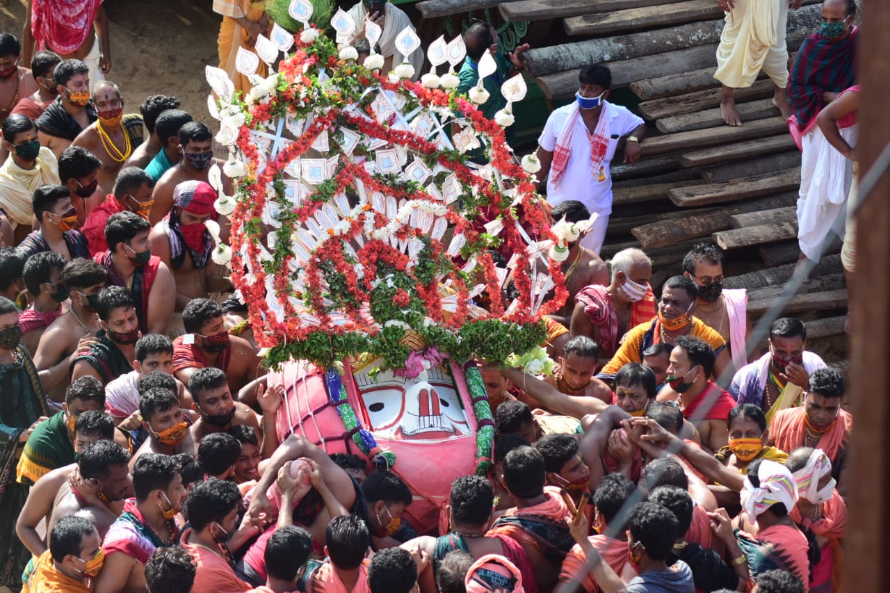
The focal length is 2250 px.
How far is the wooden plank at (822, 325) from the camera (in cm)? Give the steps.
Edge pixels: (805, 329), (844, 323)
True size ≈ 31.2 cm
Size in the image = √((844 − 805)² + (329 − 323)²) = 39 px
Distance = focal length × true size ÷ size in the image = 2250 × 31.2 ÷ 39 = 1800.0 cm
